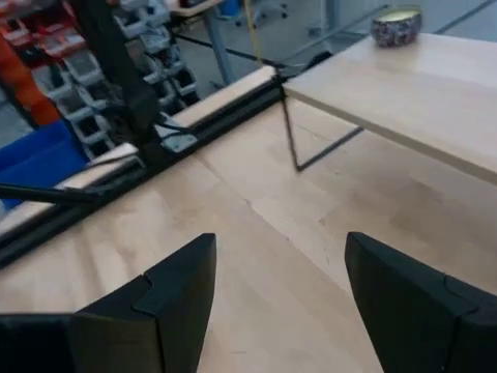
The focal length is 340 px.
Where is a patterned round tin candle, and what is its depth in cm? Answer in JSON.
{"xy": [397, 25], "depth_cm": 41.5}
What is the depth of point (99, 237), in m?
0.549
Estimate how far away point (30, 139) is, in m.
2.130
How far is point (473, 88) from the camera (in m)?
0.329
